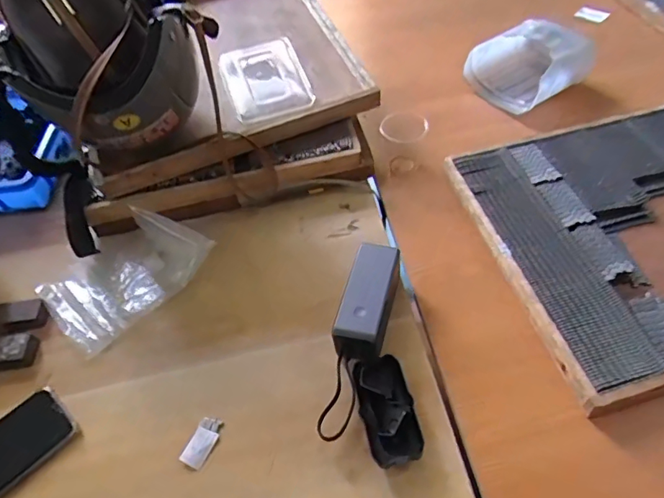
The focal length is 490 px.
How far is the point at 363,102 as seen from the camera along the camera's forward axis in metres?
0.71

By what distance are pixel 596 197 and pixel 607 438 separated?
12.51 inches

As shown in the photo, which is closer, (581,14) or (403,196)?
(403,196)

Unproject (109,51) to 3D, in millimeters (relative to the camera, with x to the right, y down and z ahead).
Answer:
(-241, -214, 577)

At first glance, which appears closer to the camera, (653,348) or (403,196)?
(653,348)

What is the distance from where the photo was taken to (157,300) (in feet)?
2.04

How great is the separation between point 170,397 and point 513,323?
1.278ft

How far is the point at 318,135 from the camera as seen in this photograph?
28.59 inches

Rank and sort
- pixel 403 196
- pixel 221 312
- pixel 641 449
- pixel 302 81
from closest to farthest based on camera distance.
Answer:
1. pixel 641 449
2. pixel 221 312
3. pixel 403 196
4. pixel 302 81

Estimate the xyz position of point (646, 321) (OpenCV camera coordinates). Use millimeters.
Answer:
(343, 78, 510)

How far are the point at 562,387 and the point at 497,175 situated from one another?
1.001 ft

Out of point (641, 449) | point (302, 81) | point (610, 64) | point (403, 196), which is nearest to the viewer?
point (641, 449)

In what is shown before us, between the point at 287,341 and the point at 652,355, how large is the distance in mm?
388

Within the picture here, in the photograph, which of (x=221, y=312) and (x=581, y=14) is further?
(x=581, y=14)

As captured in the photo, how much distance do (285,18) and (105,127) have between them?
1.361ft

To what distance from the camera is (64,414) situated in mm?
540

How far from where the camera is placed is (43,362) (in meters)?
0.59

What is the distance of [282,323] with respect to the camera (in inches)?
22.63

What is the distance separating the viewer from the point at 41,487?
0.49 metres

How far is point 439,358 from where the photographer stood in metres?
0.54

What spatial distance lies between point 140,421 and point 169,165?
33.0 centimetres

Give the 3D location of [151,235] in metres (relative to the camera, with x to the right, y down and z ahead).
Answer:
(-0.239, -0.017, 0.681)

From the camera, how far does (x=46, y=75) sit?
24.73 inches
